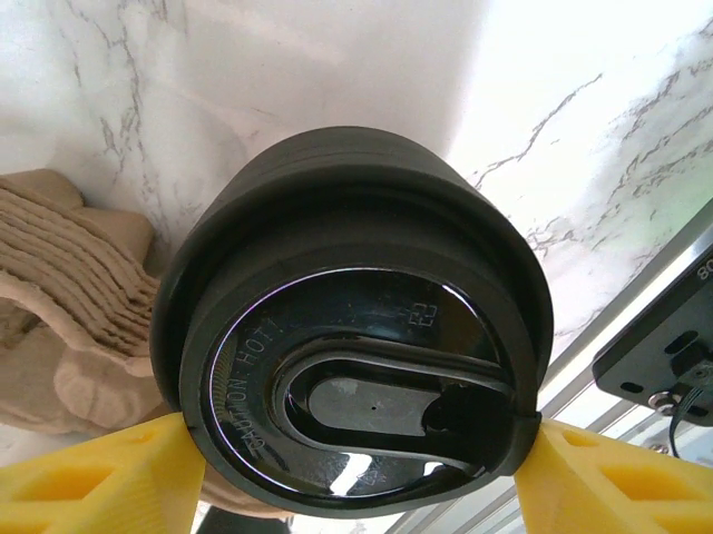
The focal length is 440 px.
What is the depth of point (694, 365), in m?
0.202
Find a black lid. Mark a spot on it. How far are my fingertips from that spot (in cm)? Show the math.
Where the fingertips would meet: pixel (358, 437), depth ≈ 9.3 cm
Black lid: pixel (358, 333), depth ≈ 8.0 cm
Forward = object depth - fingertip depth = 8.0 - 9.3 = -1.3 cm
Right of the fingertips ≈ 0.0 cm
Down from the fingertips ≈ -2.4 cm
Distance = sqrt(forward^2 + right^2 + down^2) = sqrt((-1.3)^2 + 0.0^2 + (-2.4)^2) = 2.7 cm
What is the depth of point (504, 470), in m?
0.089
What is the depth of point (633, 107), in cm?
14.8
